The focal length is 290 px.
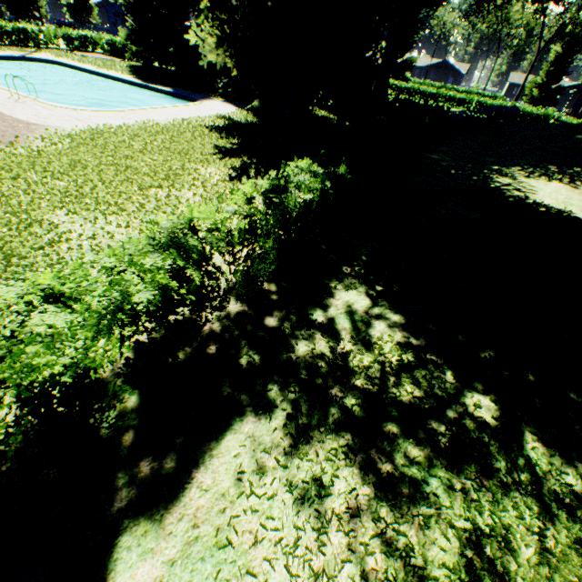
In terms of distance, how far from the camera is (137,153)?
1119 centimetres

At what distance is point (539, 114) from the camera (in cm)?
3600

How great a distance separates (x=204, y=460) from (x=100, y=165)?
10.4 metres

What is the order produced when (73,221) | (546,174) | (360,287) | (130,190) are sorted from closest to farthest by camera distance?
(360,287)
(73,221)
(130,190)
(546,174)

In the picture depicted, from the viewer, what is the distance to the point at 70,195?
7.98 m

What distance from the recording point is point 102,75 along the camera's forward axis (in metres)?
25.0

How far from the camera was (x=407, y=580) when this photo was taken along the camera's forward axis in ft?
8.47

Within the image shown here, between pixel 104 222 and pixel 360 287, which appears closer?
pixel 360 287

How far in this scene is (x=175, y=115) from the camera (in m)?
16.9

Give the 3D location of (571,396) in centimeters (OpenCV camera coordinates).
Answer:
(425, 159, 441)

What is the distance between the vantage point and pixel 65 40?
111 ft

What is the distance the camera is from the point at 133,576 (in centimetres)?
263

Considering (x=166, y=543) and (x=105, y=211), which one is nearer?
(x=166, y=543)

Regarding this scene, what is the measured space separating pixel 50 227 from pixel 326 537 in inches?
317

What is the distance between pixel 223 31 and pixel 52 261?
14346 mm

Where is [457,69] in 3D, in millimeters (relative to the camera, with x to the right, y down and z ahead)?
(45230, -60019, 78875)

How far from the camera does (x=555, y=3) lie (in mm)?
40812

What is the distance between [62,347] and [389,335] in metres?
4.69

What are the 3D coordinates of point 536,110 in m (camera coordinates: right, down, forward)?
(30.48, -22.45, 36.19)

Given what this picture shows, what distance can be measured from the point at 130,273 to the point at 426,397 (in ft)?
14.4

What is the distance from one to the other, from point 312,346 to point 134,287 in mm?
2935

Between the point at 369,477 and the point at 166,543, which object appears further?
the point at 369,477

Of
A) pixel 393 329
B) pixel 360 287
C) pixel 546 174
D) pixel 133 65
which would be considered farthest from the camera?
pixel 133 65
